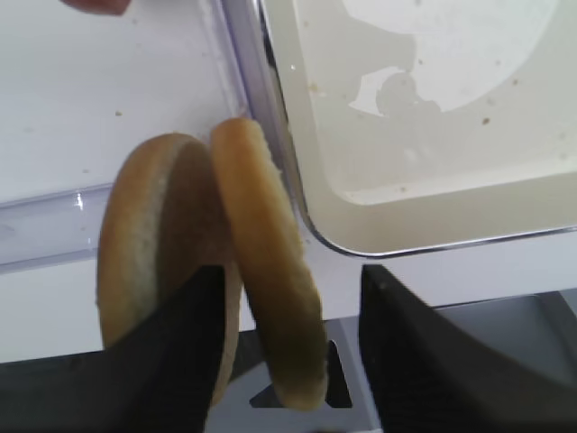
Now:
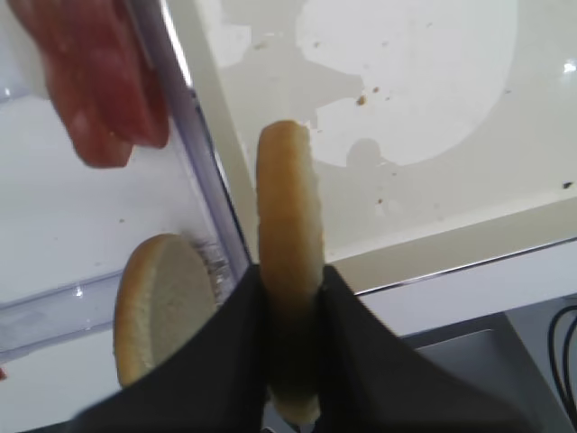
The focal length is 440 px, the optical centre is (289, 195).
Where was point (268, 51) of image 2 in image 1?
out of view
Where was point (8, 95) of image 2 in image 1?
out of view
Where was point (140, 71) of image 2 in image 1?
out of view
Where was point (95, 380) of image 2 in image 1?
[80, 315]
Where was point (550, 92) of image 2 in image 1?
out of view
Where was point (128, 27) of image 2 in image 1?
out of view
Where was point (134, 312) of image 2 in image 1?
[130, 243]
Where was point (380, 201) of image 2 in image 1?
[482, 120]
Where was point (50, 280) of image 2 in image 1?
[22, 187]
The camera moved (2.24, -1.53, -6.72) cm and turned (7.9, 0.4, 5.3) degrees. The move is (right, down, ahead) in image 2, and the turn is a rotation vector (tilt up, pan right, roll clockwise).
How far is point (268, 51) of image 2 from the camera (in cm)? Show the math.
In image 1: out of view, so can't triangulate
Depth by eye: about 21.0 cm
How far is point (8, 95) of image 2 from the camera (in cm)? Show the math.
In image 1: out of view, so can't triangulate
Depth by eye: about 21.4 cm
